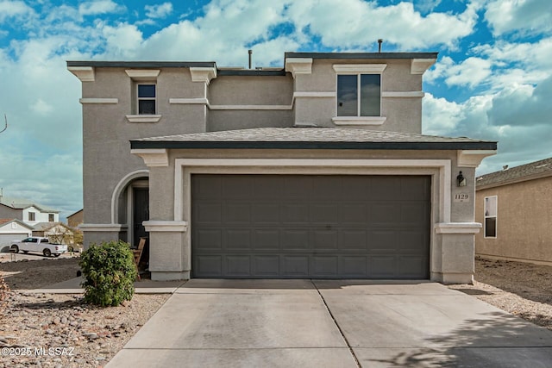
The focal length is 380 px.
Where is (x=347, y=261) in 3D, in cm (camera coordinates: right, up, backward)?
(175, -191, -927)

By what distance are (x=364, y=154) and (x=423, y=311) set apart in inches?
152

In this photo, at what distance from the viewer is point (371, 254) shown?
927 centimetres

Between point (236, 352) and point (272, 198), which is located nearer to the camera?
point (236, 352)

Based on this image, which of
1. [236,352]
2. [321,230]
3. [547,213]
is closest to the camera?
[236,352]

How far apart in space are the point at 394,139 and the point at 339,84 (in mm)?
4132

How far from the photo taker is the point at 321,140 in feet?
29.3

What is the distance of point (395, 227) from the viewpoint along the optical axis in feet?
30.5

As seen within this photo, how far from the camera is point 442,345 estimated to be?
16.4 ft

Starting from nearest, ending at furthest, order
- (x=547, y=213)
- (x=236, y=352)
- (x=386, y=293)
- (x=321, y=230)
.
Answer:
(x=236, y=352)
(x=386, y=293)
(x=321, y=230)
(x=547, y=213)

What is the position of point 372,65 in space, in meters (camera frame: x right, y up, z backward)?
(3.12, 3.83, -12.26)

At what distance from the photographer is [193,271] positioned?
9.23m

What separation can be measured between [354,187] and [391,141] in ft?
4.67

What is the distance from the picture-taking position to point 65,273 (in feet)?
35.7

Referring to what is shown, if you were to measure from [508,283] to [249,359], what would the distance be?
8120mm

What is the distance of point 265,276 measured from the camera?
30.2 feet

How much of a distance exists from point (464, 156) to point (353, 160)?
2.59m

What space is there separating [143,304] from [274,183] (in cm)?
408

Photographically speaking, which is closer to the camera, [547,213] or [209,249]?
[209,249]

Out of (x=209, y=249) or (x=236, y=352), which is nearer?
(x=236, y=352)

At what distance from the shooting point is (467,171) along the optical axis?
29.4ft

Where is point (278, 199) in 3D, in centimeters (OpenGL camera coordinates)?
(5, -38, -934)

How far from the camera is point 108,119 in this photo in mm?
12297
